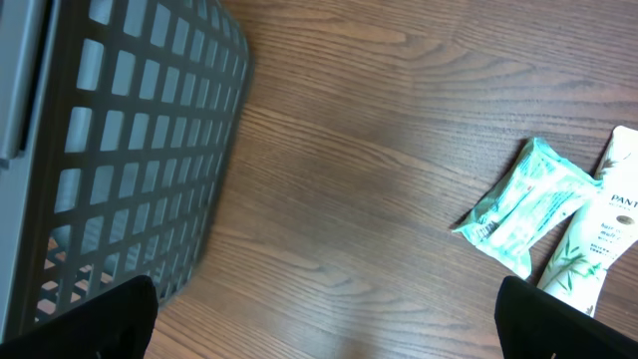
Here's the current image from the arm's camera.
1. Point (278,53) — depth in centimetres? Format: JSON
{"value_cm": 38.9}
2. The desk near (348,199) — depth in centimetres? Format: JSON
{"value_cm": 38.6}
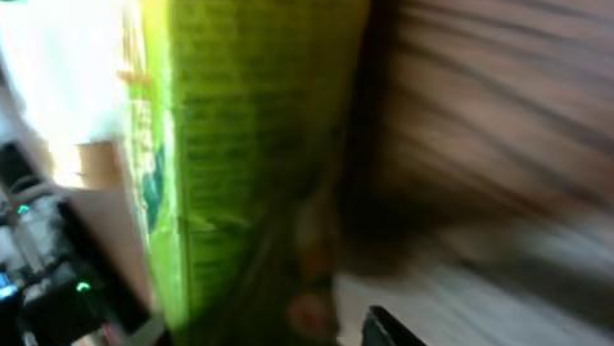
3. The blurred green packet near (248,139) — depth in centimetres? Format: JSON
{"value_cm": 7.1}
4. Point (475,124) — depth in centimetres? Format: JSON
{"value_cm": 8.2}
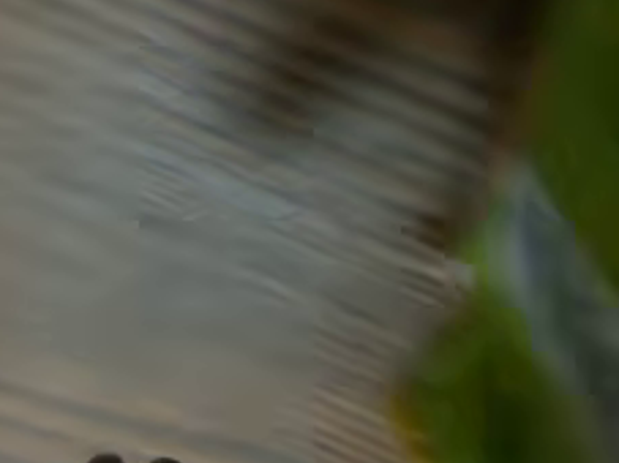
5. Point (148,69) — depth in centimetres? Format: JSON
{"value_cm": 10.9}
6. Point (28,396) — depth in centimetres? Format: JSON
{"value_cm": 15.2}
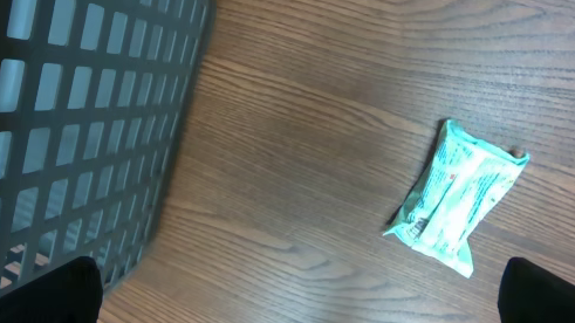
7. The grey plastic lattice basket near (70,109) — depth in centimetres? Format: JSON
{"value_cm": 22.4}
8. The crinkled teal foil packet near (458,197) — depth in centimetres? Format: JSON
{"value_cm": 34.4}
